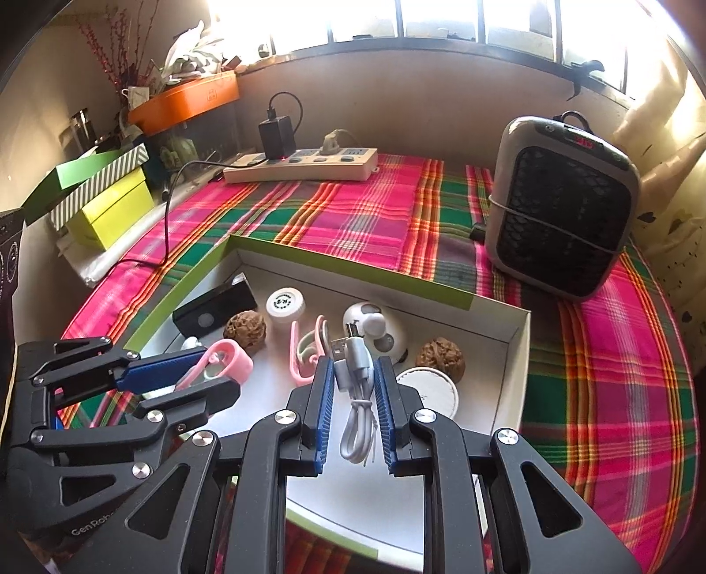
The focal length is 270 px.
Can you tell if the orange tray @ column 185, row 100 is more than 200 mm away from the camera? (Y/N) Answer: Y
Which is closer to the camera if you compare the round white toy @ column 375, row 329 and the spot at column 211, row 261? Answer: round white toy @ column 375, row 329
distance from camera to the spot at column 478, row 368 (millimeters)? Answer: 152
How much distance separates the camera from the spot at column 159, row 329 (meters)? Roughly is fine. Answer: 0.17
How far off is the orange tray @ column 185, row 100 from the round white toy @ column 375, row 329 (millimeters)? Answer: 536
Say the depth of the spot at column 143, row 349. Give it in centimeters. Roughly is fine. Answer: 16
